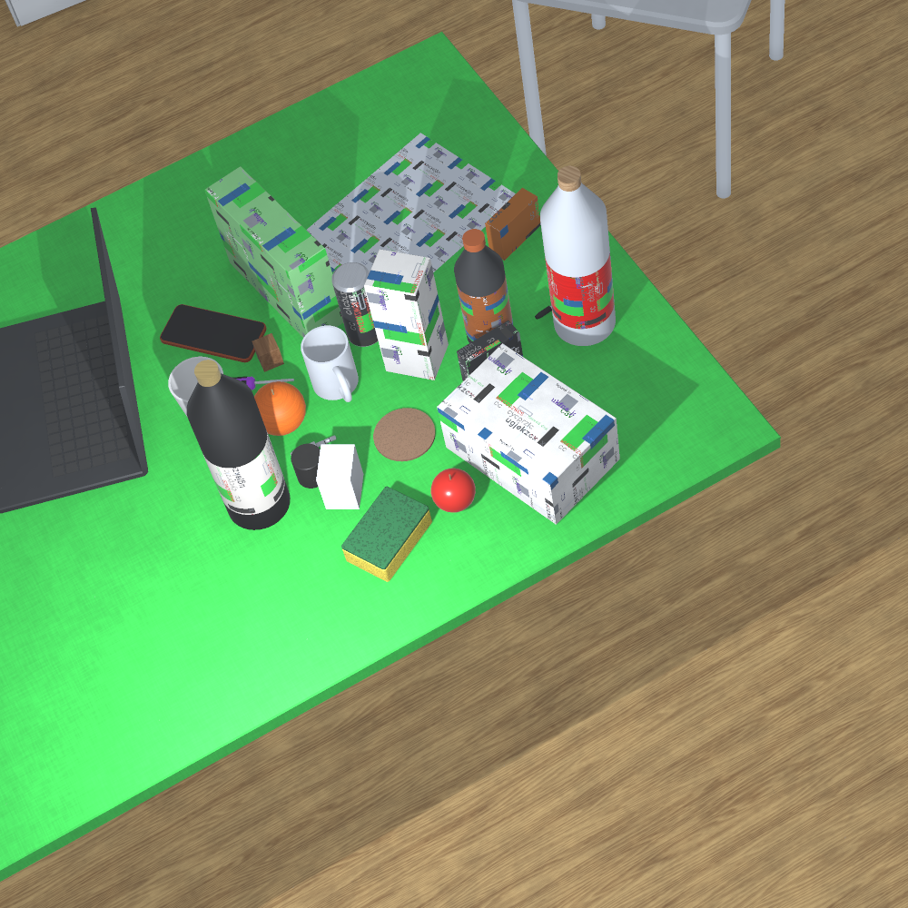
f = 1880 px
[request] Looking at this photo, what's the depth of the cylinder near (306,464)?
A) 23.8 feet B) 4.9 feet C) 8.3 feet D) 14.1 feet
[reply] C
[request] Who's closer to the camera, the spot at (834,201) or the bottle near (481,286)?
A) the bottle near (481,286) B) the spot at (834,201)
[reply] A
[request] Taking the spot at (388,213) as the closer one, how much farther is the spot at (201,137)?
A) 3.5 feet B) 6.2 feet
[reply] A
